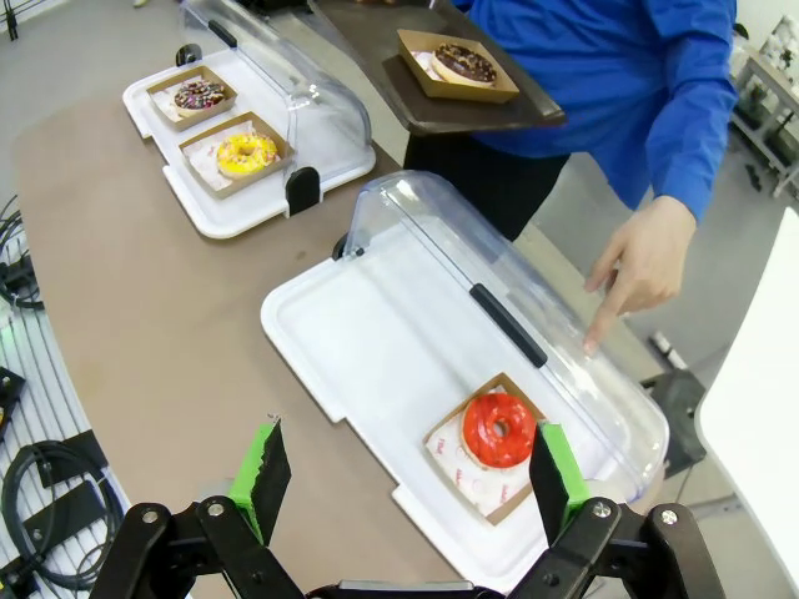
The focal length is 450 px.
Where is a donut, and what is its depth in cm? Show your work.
Position in the image: (497, 421)
Edges: (498, 393), (498, 467)
Size in the image = 467 - 393 = 74 px
Physical size ≈ 8.8 cm
Distance = focal length · physical size / size in the image = 450 · 8.8 / 74 = 53.5 cm
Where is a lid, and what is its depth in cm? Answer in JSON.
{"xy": [420, 205], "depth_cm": 45.3}
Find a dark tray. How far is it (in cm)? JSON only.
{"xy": [367, 24], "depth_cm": 55.2}
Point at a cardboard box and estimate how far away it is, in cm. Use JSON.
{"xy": [412, 40], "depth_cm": 50.9}
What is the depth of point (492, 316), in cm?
39.6
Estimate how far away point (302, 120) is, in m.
0.521
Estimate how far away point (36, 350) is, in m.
0.589
